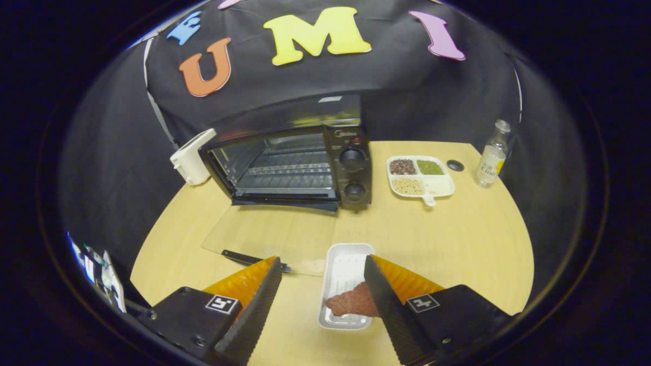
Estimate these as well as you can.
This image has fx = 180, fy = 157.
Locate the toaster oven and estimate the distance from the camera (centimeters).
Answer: (292, 159), 48.1 centimetres
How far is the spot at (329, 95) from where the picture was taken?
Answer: Close to 55.6 centimetres.
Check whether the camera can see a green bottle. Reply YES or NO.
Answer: NO
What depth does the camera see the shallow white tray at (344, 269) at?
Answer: It's about 24.3 centimetres away.
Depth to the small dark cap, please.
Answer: Its depth is about 41.0 centimetres.
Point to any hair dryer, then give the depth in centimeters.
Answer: This photo doesn't show any hair dryer.
